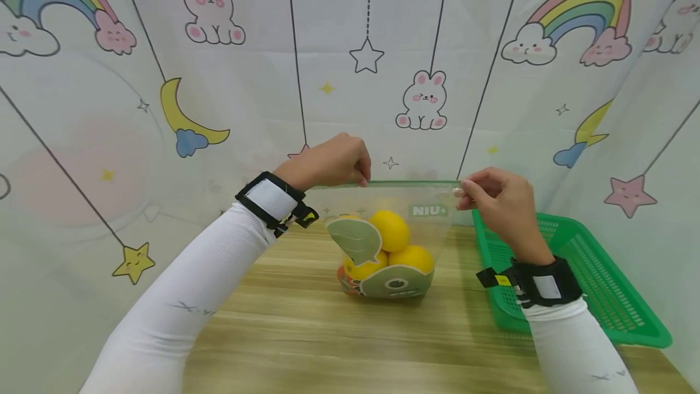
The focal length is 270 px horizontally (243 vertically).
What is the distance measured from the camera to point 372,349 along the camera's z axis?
1.581 feet

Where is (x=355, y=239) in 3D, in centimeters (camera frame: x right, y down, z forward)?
(0.2, 8.3, 46.4)

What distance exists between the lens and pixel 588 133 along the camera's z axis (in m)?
0.624

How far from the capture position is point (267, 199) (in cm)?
29.2

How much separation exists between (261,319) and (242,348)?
59 mm

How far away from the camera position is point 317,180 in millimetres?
334

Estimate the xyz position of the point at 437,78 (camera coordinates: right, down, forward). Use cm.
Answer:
(17.7, -27.9, 56.9)

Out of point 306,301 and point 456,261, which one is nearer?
point 306,301

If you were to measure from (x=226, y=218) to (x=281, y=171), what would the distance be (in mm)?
86

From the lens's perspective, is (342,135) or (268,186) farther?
(342,135)

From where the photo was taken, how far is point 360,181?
0.414 metres

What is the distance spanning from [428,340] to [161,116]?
28.92 inches

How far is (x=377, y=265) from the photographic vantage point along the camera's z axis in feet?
1.603

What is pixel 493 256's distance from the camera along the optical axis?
561mm

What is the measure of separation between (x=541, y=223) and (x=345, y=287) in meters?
0.550

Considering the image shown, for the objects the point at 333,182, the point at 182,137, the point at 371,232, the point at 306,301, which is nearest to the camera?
the point at 333,182

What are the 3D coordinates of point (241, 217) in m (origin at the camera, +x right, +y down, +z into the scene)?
(-0.121, 0.025, 0.286)

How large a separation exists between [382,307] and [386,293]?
4.2cm

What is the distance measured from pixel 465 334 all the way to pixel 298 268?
0.382 m

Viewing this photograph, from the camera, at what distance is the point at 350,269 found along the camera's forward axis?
50.5 centimetres

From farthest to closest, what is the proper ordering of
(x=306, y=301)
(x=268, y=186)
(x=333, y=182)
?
(x=306, y=301) > (x=333, y=182) > (x=268, y=186)

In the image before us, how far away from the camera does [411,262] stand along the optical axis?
490mm
